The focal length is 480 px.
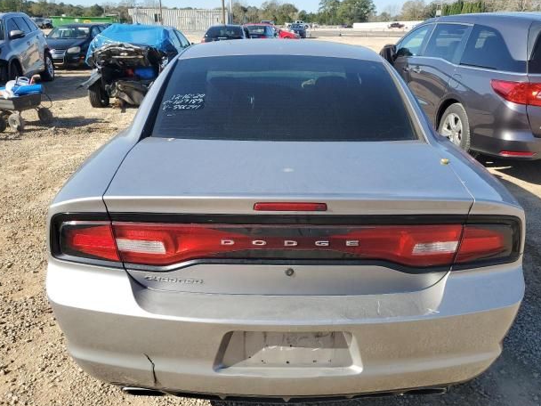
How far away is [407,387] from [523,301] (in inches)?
66.9

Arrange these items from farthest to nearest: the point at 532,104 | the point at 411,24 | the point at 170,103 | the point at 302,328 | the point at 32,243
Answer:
the point at 411,24 → the point at 532,104 → the point at 32,243 → the point at 170,103 → the point at 302,328

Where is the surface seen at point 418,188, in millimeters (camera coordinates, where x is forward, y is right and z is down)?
(1792, 554, -55)

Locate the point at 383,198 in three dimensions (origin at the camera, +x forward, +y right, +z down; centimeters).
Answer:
(169, 40, -1)

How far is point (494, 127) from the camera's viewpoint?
509cm

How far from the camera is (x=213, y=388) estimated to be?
5.85ft

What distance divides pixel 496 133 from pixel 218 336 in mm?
4433

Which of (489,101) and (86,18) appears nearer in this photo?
(489,101)

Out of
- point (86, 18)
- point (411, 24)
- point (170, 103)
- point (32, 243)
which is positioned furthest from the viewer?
point (411, 24)

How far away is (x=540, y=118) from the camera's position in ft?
15.8

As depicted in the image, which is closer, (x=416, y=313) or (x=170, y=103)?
(x=416, y=313)

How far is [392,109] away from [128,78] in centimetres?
859

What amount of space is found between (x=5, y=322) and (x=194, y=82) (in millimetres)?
1826

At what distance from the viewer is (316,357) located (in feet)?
5.77

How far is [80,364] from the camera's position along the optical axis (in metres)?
1.88

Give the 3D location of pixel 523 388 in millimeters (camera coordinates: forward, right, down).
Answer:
(2388, 1263, 926)

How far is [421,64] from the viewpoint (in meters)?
6.61

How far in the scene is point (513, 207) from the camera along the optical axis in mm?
1812

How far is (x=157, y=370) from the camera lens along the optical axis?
178 centimetres

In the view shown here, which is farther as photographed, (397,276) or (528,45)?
(528,45)

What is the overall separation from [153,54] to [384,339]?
30.2 ft

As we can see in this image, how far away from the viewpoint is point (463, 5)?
188ft

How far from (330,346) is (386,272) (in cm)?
34
